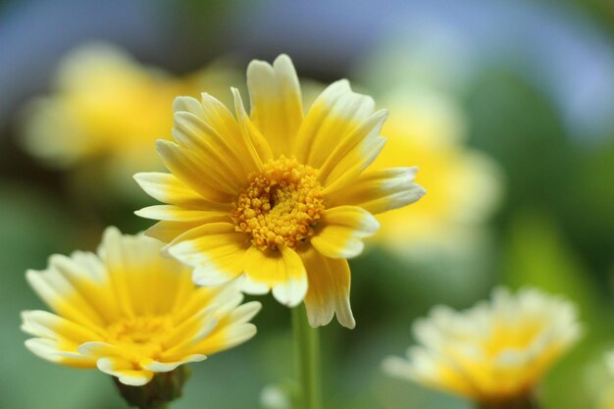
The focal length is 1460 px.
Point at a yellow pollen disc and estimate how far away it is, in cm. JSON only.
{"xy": [280, 205], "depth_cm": 25.8}
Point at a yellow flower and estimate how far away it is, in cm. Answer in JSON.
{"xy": [275, 188], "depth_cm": 25.9}
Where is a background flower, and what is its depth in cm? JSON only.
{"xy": [131, 312], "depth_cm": 28.3}
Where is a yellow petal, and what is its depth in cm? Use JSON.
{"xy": [276, 102], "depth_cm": 26.5}
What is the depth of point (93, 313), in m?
0.280
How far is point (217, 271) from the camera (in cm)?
24.0
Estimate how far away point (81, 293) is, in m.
0.279
